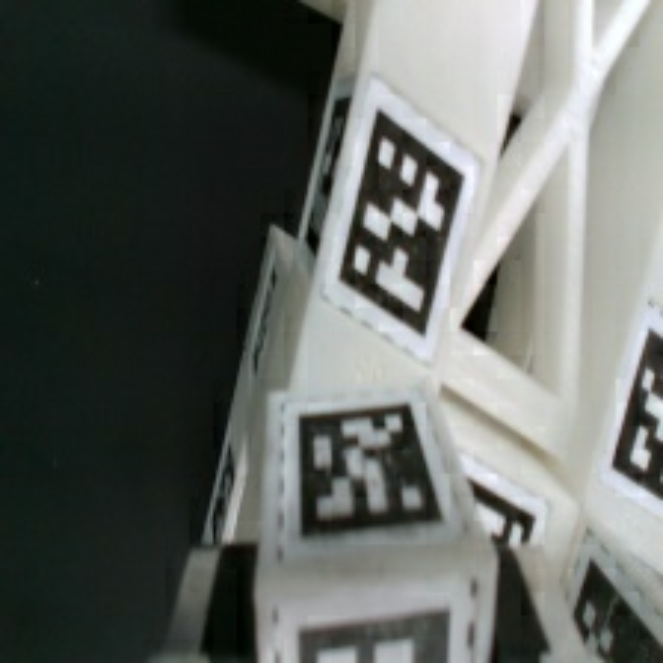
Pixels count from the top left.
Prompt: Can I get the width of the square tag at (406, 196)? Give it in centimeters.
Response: 2.8 centimeters

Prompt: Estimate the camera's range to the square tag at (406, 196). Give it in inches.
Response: 3.9 inches

